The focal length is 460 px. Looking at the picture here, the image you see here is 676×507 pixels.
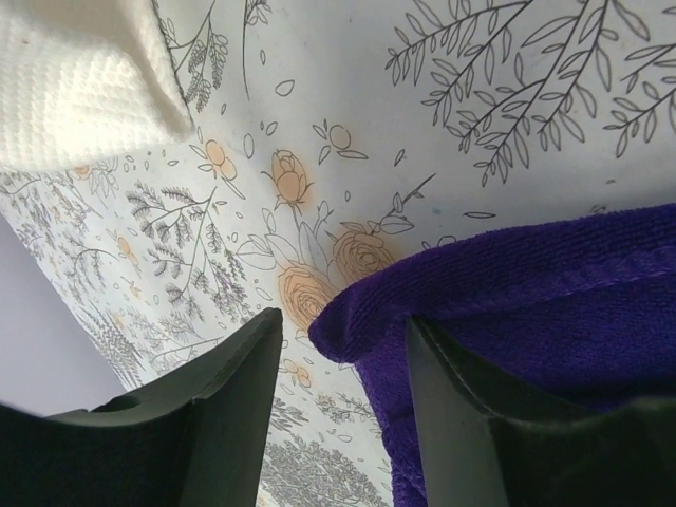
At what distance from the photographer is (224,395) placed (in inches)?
3.27

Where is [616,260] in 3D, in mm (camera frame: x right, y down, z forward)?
(55, 1, 88)

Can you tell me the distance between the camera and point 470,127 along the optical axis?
107 mm

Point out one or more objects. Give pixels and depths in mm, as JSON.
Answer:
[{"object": "purple towel", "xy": [589, 286], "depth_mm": 96}]

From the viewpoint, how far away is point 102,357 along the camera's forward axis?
0.512 meters

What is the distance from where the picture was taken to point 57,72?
0.493 ft

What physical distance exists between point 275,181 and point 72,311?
384 mm

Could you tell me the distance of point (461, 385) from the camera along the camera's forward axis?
84 millimetres

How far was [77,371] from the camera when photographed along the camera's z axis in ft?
1.629

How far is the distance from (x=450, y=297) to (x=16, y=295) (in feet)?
1.648

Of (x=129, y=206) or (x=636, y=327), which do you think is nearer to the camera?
(x=636, y=327)

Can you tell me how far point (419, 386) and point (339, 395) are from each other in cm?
9.6

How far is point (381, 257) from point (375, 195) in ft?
0.070

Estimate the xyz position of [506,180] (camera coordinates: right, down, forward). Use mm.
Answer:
(41, -18, 108)

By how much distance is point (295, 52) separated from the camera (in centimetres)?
12.9

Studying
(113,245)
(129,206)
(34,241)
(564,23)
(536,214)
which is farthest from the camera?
(34,241)

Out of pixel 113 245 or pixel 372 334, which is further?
pixel 113 245

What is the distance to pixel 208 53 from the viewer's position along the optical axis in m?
0.151
